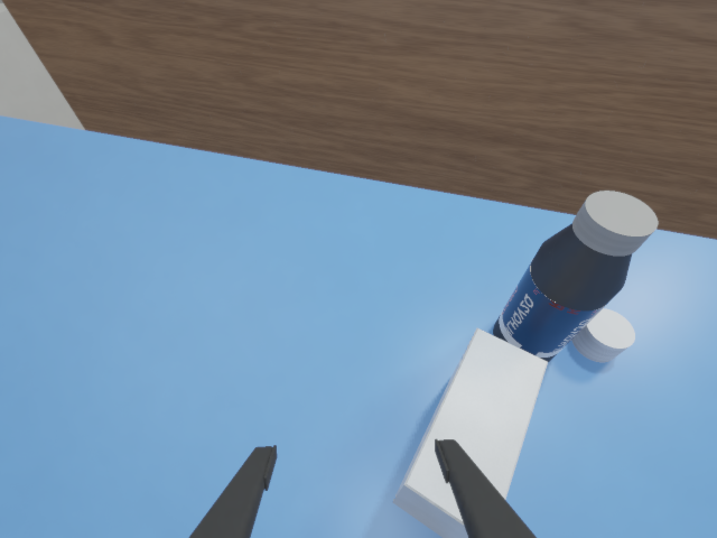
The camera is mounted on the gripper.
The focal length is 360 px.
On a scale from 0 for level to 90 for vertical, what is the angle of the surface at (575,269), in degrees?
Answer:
70
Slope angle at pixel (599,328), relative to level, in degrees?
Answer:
0
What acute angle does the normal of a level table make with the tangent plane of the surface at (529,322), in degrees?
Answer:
0
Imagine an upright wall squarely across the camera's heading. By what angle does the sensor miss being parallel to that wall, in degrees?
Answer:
52
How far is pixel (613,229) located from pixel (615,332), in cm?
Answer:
11.6
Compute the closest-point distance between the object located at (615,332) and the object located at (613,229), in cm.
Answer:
1.2
